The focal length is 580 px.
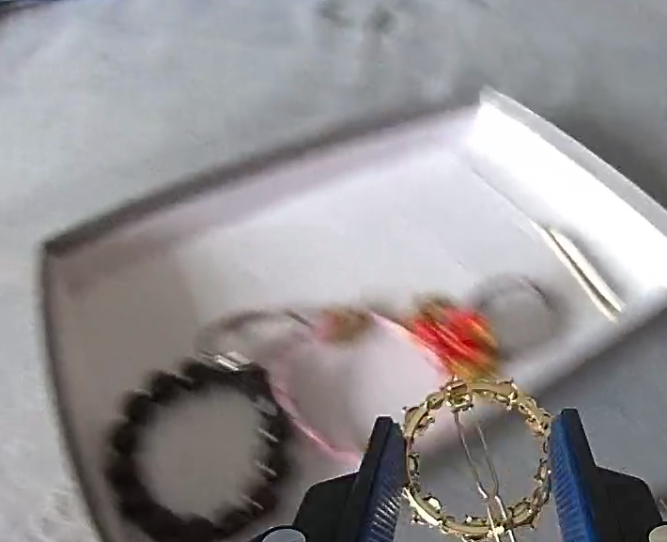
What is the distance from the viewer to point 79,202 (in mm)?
352

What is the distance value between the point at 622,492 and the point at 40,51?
67.0cm

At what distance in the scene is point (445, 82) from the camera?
441mm

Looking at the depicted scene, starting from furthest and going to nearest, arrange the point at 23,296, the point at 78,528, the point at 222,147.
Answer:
1. the point at 222,147
2. the point at 23,296
3. the point at 78,528

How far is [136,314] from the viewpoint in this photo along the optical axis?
0.279 meters

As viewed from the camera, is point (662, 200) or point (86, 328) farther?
point (662, 200)

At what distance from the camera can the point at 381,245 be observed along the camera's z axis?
302 millimetres

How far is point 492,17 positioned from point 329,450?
1.649 ft

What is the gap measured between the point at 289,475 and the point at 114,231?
15.7 cm

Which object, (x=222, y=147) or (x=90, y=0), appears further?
(x=90, y=0)

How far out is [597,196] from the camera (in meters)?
0.298

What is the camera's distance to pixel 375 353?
253 millimetres

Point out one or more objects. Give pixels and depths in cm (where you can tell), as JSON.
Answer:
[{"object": "gold ring-shaped hair clip", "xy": [476, 470]}, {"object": "white tray", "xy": [575, 160], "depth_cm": 30.6}]

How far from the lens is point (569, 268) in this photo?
28.1 cm

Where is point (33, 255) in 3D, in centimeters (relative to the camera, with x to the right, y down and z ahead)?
(-18.5, -1.0, 31.8)

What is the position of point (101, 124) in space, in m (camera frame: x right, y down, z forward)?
(-0.186, -0.112, 0.419)

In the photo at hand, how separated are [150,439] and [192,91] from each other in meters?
0.302

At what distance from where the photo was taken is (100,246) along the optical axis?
0.285 m
